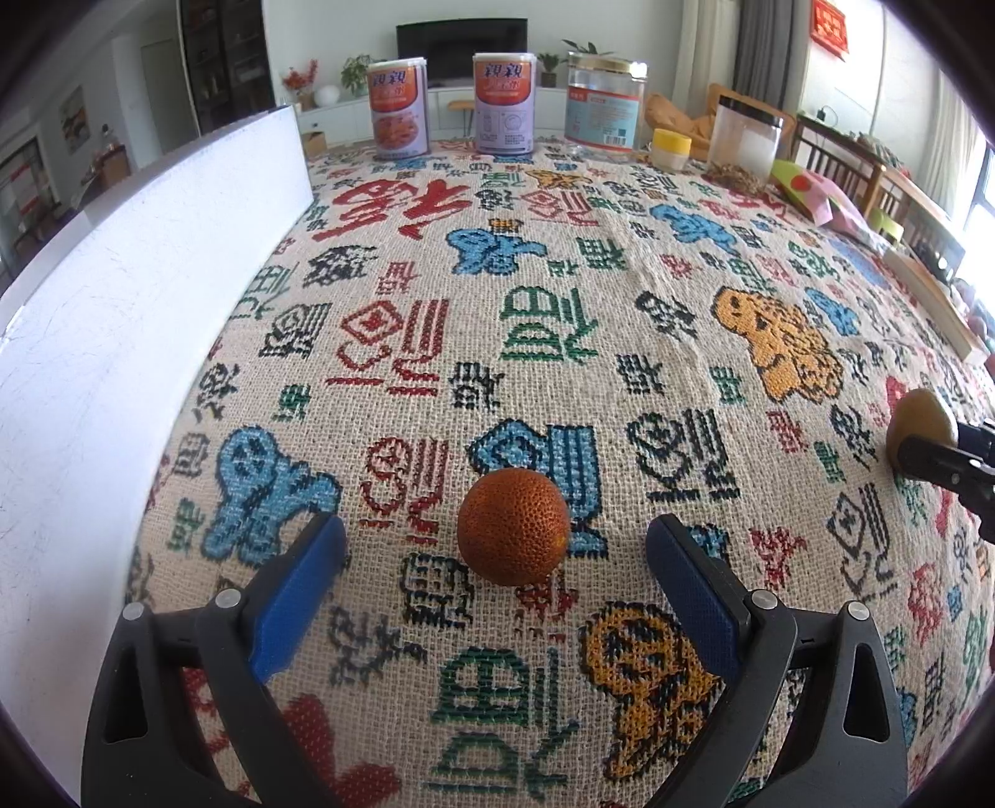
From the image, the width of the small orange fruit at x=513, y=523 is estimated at 0.028 m.
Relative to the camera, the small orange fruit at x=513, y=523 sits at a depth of 0.085 m.
